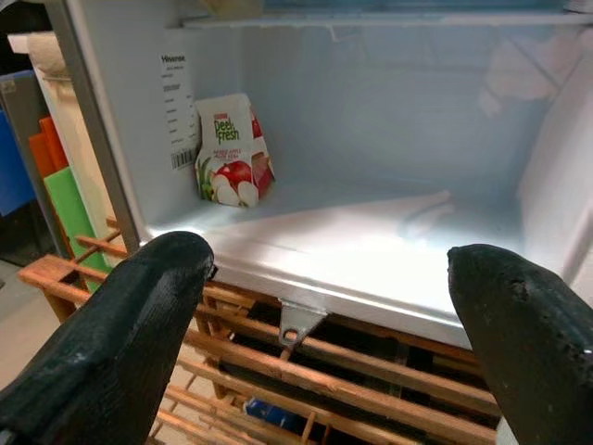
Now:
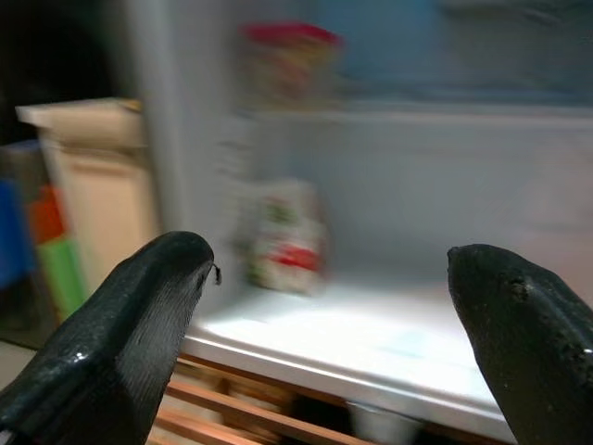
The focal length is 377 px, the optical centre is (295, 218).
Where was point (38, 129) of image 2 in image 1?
[29, 58]
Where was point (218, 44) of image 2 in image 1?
out of view
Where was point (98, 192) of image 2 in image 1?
hidden
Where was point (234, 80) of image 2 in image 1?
out of view
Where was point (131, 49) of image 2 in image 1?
out of view
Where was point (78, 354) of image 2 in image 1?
on the gripper
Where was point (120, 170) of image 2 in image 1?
hidden
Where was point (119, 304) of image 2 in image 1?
on the gripper
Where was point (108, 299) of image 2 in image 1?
on the gripper
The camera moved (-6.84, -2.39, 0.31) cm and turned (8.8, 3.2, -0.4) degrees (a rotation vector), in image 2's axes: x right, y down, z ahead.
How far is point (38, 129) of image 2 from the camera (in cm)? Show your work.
In image 1: (29, 58)
Lens distortion: small
Corrected for the turn = (29, 58) rotated by (-8.8, -3.2, 0.4) degrees = (12, 116)
Shift in x = 12 − 38 = -26 px
Pixels from centre = 12 − 295 = -283 px
Depth = (focal length × move right − pixels from centre × move ahead) ÷ shift = (377 × (-6.84) − (-283) × 0.31) ÷ (-26) = (-2578.68 − (-87.73)) ÷ (-26) = -2490.95 ÷ (-26) = 95.8 cm
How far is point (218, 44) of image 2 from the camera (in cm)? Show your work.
In image 1: out of view, so can't triangulate
Depth ≈ 34.3 cm
